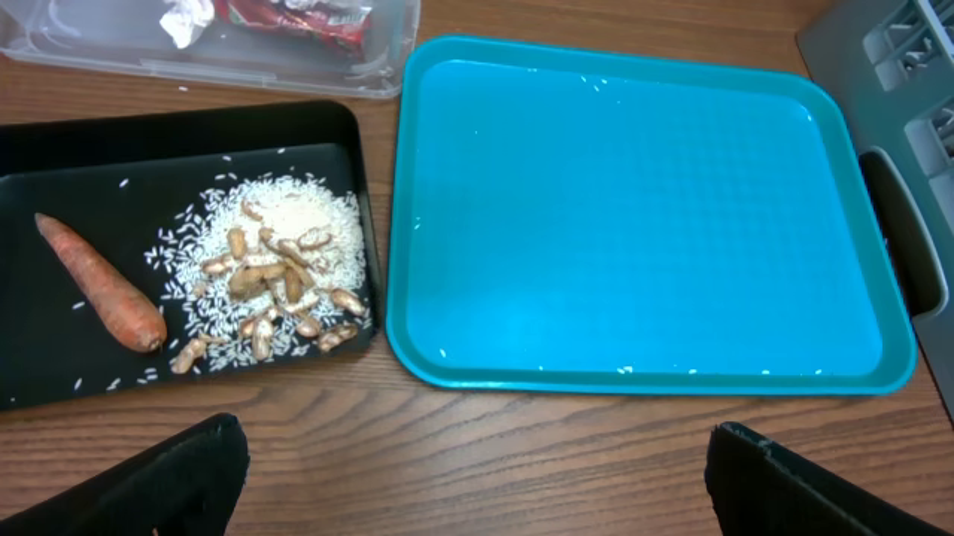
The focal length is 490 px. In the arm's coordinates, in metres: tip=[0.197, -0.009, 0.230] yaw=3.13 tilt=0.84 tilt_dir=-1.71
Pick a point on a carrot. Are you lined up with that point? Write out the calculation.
Carrot: at (102, 283)
Going straight down, the gripper lands at: (421, 451)
Error right in the image ≈ -0.206 m
Error up in the image ≈ 0.095 m
Image right, in the arm's axes = (cos(yaw), sin(yaw)) = (cos(3.13), sin(3.13)) = (-1.000, 0.012)
Image up, in the arm's axes = (-sin(yaw), cos(yaw)) = (-0.012, -1.000)
Move = error right × image right + error up × image up = -0.206 × (-1.000, 0.012) + 0.095 × (-0.012, -1.000) = (0.205, -0.097) m
New position = tip + move = (0.197, -0.009) + (0.205, -0.097) = (0.402, -0.106) m
Length of the move = √(0.205² + (-0.097)²) = 0.227 m
Lined up (within 0.02 m)? 0.227 ≥ 0.02, so no
